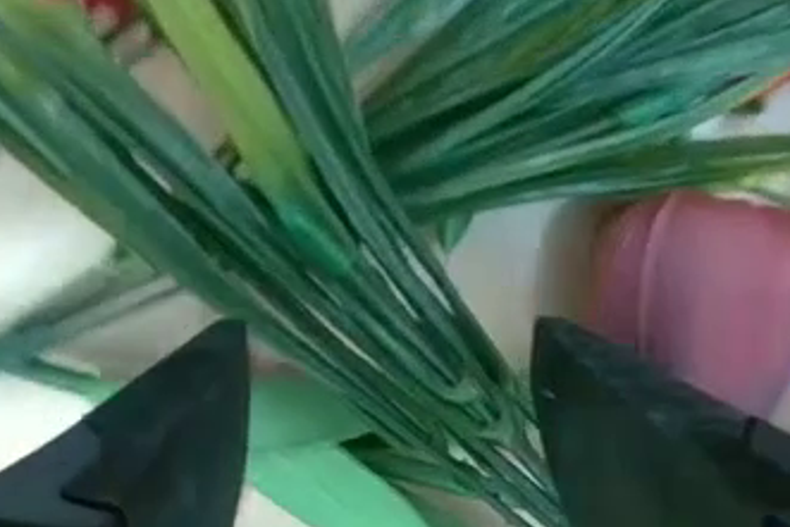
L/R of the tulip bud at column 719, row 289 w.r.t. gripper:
right
